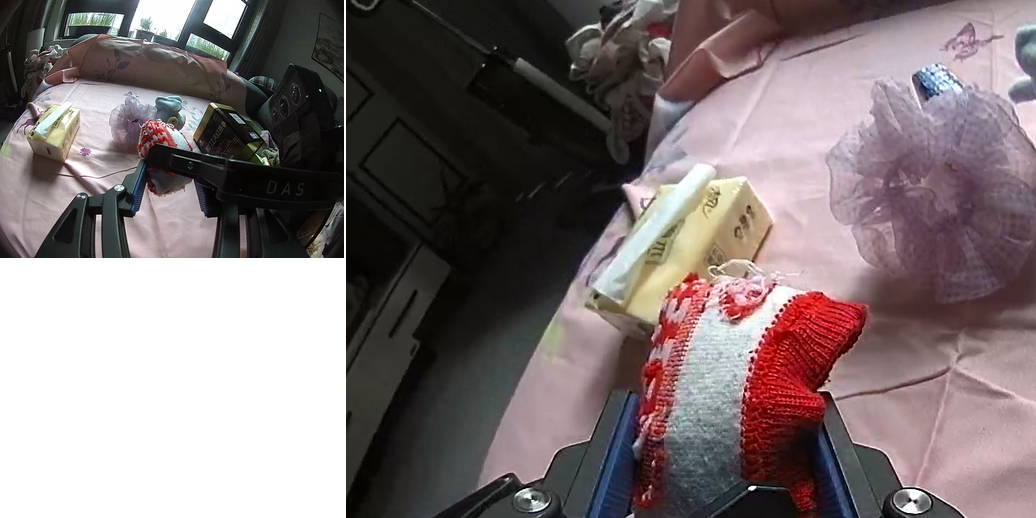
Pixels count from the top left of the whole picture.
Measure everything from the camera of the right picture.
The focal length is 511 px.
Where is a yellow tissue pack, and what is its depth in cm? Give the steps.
Location: (684, 238)
Edges: (587, 304), (754, 190)
Apparent size = √((754 − 587)² + (304 − 190)²) = 202 px
Real size ≈ 14.4 cm
Depth = focal length × real size / apparent size = 511 × 14.4 / 202 = 36.4 cm
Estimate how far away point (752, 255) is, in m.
0.365
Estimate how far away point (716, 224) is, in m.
0.337
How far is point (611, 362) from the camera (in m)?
0.387
